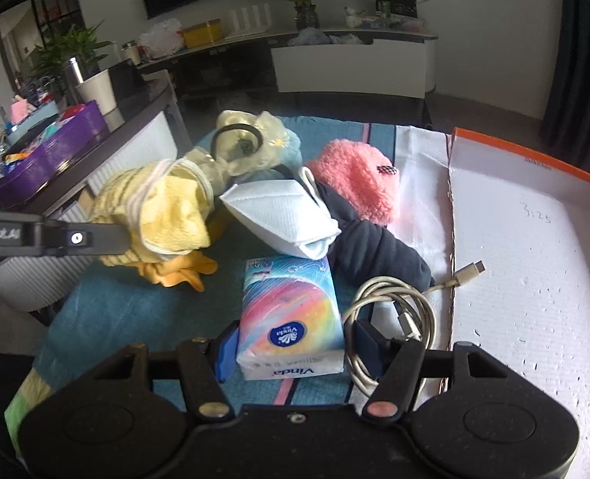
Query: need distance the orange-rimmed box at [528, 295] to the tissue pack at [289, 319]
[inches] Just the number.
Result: 7.5
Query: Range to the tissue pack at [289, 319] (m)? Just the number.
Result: 0.116
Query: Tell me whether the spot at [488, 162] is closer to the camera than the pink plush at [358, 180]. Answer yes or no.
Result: No
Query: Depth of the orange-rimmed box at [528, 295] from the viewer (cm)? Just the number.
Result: 16.7
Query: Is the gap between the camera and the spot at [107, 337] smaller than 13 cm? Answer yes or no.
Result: No
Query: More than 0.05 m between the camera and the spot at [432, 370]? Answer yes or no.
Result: Yes
